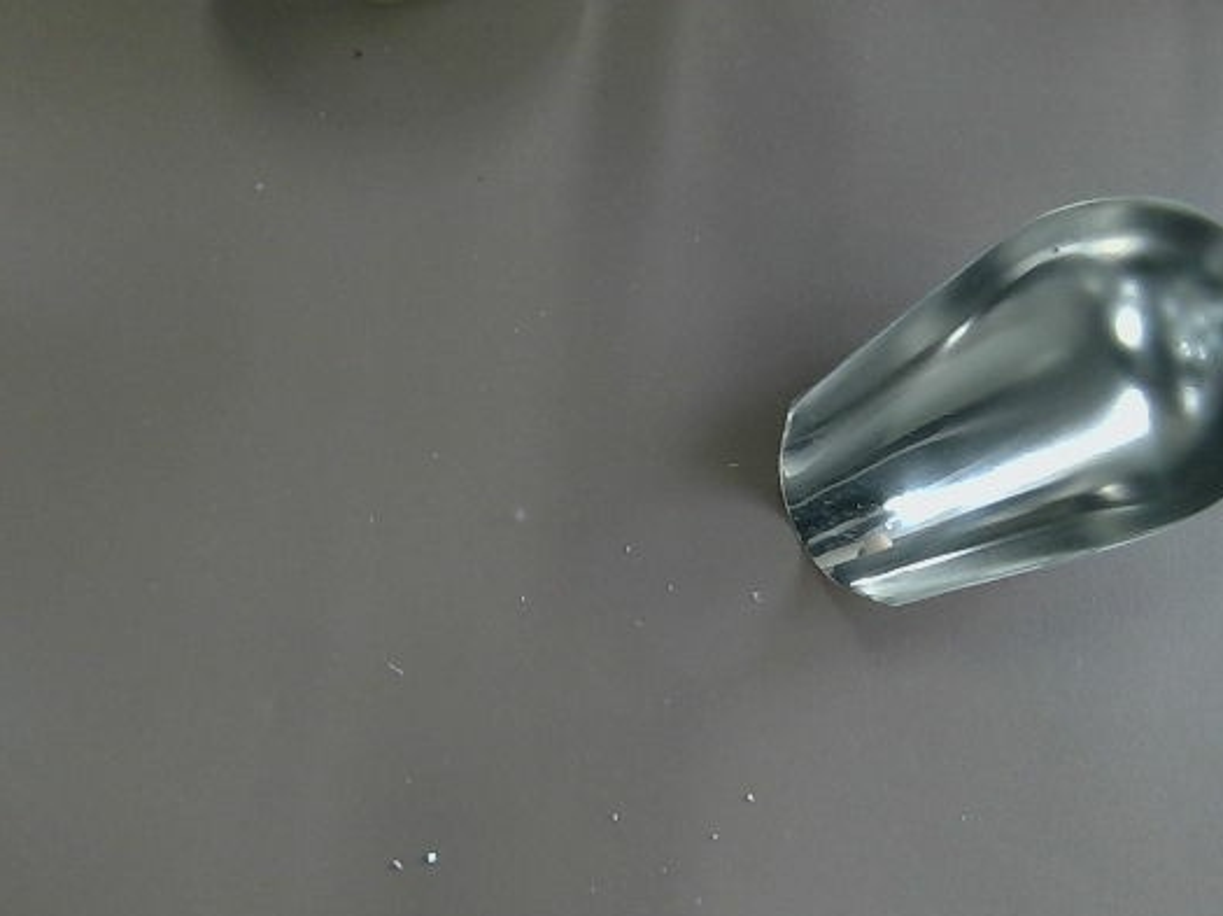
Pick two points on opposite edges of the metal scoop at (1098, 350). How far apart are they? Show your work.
True span ≈ 8.8 cm
Edge pixels: (1055, 211), (1154, 529)
Span in the image = √((1154 − 1055)² + (529 − 211)²) = 333 px
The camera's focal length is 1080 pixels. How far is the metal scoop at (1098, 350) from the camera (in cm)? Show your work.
Depth = focal length × true span / span in the image = 1080 × 8.8 / 333 = 28.5 cm
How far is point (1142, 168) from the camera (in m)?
0.349
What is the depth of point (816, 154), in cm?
35.8
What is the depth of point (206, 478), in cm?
36.0
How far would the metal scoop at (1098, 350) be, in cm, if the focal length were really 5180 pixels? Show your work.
Depth = focal length × true span / span in the image = 5180 × 8.8 / 333 = 136.9 cm
